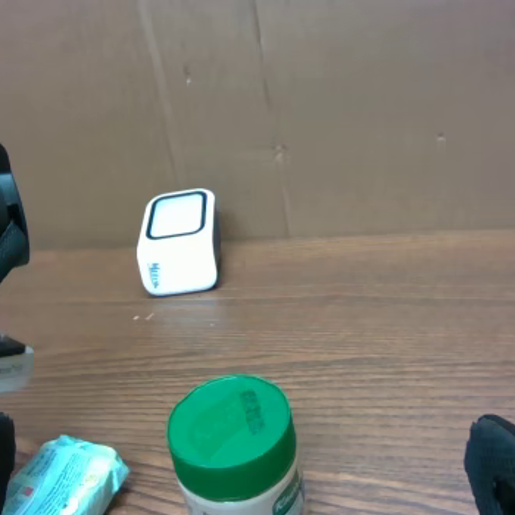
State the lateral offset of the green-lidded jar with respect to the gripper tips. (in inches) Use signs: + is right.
-0.2
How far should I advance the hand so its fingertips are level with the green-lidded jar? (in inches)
4.5
